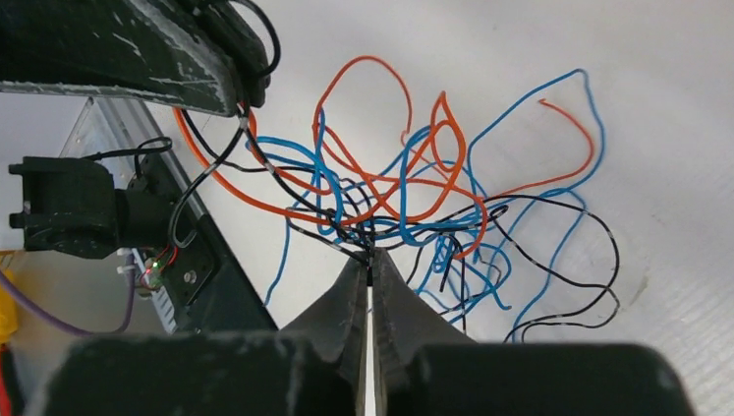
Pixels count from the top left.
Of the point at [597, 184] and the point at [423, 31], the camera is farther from the point at [423, 31].
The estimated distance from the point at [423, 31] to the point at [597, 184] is 6.9 inches.
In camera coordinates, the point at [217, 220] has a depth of 17.6 inches.
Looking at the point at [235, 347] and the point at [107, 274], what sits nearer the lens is the point at [235, 347].
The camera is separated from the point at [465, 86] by 12.1 inches.
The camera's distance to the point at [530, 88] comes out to 11.2 inches.
